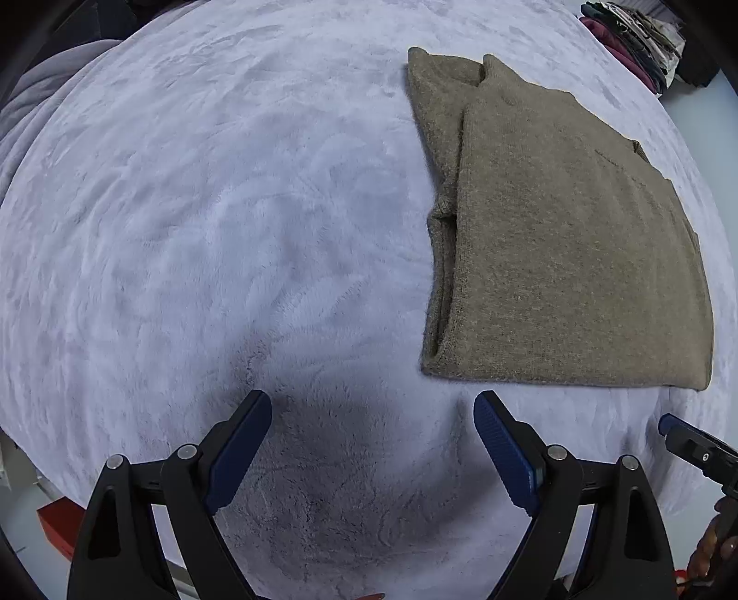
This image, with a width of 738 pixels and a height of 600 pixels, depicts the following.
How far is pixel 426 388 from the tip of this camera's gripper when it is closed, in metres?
0.031

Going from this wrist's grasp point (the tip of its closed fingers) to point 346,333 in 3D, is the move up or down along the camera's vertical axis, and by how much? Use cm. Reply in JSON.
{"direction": "up", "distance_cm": 2.5}

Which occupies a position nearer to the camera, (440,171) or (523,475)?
(523,475)

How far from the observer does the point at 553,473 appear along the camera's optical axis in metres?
0.061

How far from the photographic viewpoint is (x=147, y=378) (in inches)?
4.95

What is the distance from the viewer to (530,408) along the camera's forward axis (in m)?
0.143

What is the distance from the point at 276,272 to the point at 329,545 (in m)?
0.161

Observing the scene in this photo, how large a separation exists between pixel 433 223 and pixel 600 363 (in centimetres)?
14.7

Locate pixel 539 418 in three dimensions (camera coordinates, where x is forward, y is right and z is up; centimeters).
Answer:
(14.2, 10.2, -6.3)

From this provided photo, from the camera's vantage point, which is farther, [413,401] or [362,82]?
[362,82]

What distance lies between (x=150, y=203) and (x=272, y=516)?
0.694 ft

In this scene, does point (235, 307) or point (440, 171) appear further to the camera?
point (440, 171)

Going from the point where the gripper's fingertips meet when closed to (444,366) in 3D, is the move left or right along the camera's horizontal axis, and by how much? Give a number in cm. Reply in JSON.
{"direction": "right", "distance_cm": 3.7}

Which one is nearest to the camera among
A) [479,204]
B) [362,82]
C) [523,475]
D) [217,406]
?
[523,475]

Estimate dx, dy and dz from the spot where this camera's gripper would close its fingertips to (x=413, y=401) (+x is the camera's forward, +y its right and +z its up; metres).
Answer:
(0.009, 0.022, -0.009)

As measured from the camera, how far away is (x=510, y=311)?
142 millimetres

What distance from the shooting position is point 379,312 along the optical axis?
0.144 m

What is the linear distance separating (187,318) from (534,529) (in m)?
0.170

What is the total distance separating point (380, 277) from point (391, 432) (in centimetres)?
8.0

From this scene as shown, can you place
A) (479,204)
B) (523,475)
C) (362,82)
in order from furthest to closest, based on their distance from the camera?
1. (362,82)
2. (479,204)
3. (523,475)

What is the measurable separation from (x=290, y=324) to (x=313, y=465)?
7.5cm

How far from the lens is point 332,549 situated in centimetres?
12.6

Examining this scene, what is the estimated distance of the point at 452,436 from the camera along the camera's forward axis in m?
0.138

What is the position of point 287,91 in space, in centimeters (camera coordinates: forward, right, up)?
(16.6, -6.6, 17.6)

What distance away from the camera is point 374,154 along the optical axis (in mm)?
162

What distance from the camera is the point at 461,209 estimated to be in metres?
0.150

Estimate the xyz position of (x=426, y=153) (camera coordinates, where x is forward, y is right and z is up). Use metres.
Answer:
(0.167, 0.037, 0.109)
